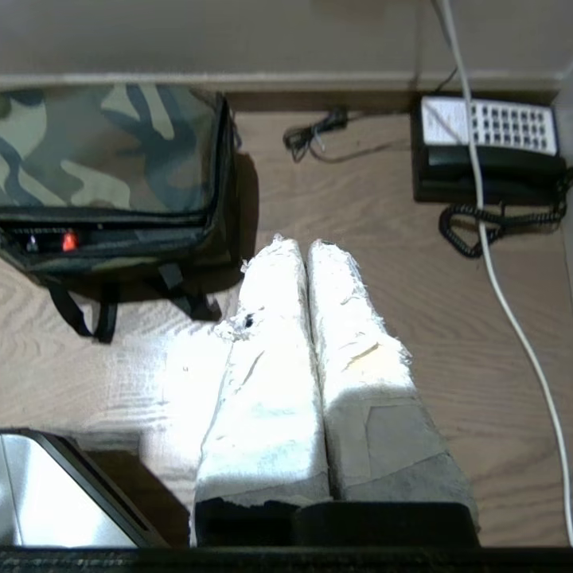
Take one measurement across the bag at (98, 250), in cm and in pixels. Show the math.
Physical span ≈ 34.3 cm
Edge pixels: (91, 86), (102, 341)
Span in the image = sqrt((102 - 91)^2 + (341 - 86)^2) = 255 px
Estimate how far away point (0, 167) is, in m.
0.619
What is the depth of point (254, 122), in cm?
83.5
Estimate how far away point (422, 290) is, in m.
0.747
